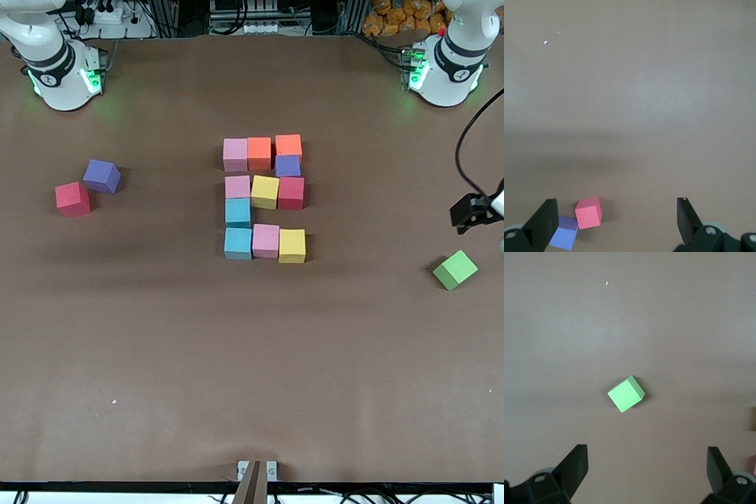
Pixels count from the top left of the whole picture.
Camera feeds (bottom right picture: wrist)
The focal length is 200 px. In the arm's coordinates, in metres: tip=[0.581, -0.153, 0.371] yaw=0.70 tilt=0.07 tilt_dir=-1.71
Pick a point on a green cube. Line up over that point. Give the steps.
Green cube: pixel (625, 394)
Where the gripper would land: (663, 384)
Gap right in the image ≈ -0.090 m
Gap up in the image ≈ -0.013 m
Image right, in the arm's axes = (cos(yaw), sin(yaw)) = (cos(0.70), sin(0.70)) = (0.765, 0.644)
Image up, in the arm's axes = (-sin(yaw), cos(yaw)) = (-0.644, 0.765)
Move = gap right × image right + gap up × image up = -0.090 × (0.765, 0.644) + (-0.013) × (-0.644, 0.765) = (-0.060, -0.068) m
Target = tip + move = (0.581, -0.153) + (-0.060, -0.068) = (0.521, -0.221) m
Distance to move = √((-0.060)² + (-0.068)²) = 0.091 m
Lined up before the move (within 0.02 m)? 0.091 ≥ 0.02, so no
